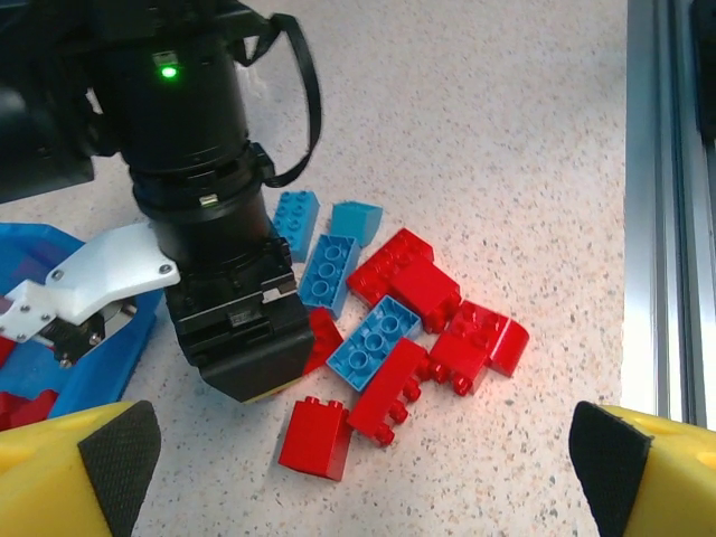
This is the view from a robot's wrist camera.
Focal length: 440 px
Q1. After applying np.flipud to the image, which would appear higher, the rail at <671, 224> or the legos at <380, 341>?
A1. The legos

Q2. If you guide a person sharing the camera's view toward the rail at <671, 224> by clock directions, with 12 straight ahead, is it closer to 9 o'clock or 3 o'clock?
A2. 3 o'clock

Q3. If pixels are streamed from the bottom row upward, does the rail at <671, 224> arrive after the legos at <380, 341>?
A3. Yes

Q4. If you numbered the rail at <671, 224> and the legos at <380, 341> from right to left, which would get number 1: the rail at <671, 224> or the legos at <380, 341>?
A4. The rail

